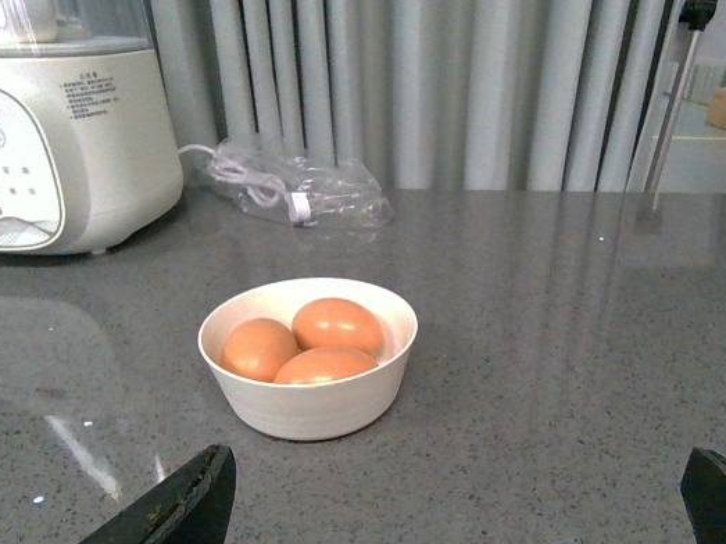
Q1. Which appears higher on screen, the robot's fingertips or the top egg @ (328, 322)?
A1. the top egg @ (328, 322)

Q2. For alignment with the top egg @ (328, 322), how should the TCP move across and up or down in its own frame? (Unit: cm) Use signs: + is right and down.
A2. -5.4, 8.6

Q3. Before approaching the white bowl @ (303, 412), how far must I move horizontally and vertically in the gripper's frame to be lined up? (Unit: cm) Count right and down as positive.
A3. -5.8, 9.6

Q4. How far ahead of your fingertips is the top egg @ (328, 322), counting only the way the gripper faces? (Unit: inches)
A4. 8.4

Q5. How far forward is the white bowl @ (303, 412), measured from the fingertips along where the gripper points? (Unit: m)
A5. 0.140

